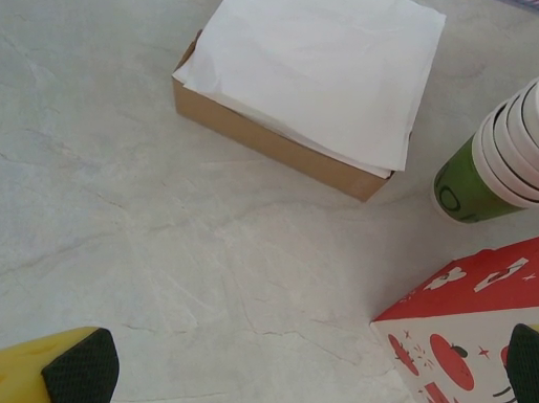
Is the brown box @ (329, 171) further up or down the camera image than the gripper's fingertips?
up
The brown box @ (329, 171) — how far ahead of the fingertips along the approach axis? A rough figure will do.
11 inches
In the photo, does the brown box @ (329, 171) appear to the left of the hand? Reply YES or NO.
NO
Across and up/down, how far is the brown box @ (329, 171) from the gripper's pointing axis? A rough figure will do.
right by 1 inch; down by 3 inches
